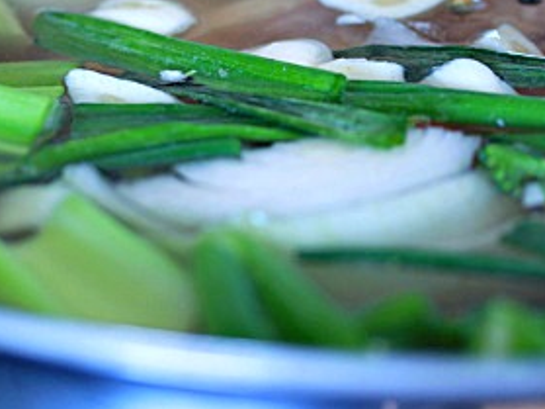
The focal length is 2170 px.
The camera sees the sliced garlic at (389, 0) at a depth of 50.1 centimetres.
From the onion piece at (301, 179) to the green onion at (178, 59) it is 5.2 centimetres.
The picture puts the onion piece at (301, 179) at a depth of 41.3 centimetres.
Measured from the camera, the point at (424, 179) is 41.4 centimetres away.
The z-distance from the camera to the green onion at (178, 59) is 45.5 centimetres.
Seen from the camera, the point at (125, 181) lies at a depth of 41.9 centimetres.
